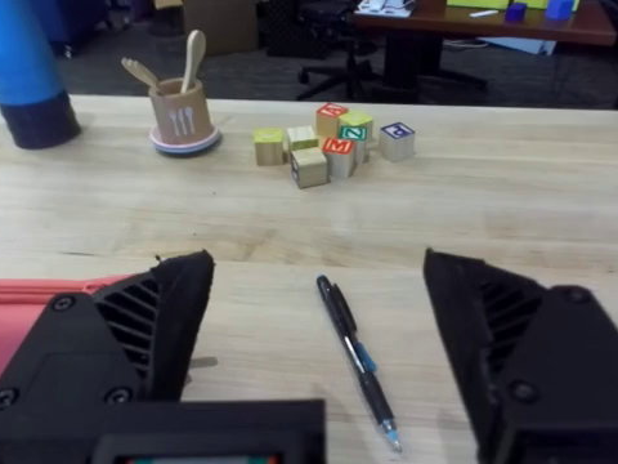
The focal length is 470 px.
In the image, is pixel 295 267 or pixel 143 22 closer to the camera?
pixel 295 267

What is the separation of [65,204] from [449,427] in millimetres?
404

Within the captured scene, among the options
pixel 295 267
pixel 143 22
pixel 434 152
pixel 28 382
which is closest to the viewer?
pixel 28 382

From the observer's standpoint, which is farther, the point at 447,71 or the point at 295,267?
the point at 447,71

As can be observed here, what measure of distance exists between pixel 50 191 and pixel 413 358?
39.7cm

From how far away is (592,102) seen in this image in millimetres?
2501

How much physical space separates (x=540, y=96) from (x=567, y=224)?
247.0 cm

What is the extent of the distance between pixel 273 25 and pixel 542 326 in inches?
126.88

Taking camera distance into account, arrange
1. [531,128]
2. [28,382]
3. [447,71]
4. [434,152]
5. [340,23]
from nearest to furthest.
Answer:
[28,382], [434,152], [531,128], [340,23], [447,71]

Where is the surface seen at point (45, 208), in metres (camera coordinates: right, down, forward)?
(-0.260, -0.024, 0.468)

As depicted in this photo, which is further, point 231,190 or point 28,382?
point 231,190

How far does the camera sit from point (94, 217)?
1.498ft

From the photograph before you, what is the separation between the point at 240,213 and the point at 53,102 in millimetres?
271

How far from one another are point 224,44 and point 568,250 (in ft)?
10.413

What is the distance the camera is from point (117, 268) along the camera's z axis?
402 mm

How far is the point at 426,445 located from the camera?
0.938ft

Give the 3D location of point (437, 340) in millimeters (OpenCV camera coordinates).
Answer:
(93, 79, 343)

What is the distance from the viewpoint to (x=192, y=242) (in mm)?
427

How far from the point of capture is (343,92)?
2642 mm

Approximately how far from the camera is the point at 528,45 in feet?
10.093

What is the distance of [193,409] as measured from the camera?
9.8cm

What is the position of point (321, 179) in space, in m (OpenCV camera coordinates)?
(0.013, -0.054, 0.487)

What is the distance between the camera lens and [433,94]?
2.553 meters
